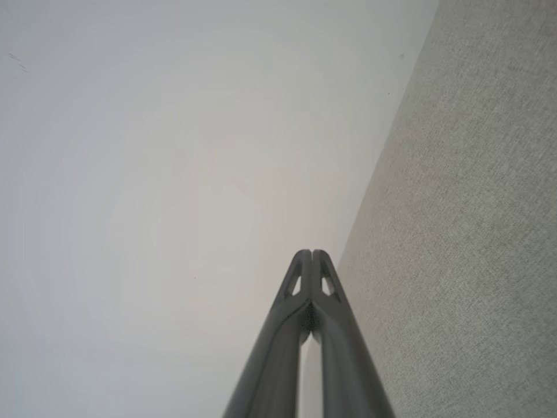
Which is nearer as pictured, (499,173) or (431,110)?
(499,173)

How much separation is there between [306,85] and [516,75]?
370 mm

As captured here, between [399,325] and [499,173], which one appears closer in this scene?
[499,173]

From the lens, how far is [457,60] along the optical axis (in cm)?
21.5

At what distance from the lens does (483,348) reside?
0.150 metres

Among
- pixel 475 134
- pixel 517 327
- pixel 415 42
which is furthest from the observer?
pixel 415 42

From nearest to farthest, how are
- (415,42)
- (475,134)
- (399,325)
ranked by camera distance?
(475,134), (399,325), (415,42)

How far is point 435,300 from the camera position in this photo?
0.196 m

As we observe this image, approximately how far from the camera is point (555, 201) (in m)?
0.119

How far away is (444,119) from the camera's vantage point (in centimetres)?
21.9

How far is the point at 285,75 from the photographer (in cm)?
47.9

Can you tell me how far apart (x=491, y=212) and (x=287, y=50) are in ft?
1.396

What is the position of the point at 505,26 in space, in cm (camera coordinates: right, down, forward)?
(14.6, -11.9, 16.6)

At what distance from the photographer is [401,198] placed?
0.887 ft

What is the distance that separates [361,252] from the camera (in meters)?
0.363

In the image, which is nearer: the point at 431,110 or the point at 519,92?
the point at 519,92

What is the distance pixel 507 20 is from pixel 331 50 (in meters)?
0.343

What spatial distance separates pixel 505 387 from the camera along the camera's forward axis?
134 millimetres

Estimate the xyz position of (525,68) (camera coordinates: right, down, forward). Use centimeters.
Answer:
(14.0, -8.0, 14.5)

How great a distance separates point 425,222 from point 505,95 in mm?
104

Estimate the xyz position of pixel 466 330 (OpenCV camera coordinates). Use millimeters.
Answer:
(115, 75, 163)

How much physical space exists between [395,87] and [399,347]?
438 mm

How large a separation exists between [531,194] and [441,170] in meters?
0.082
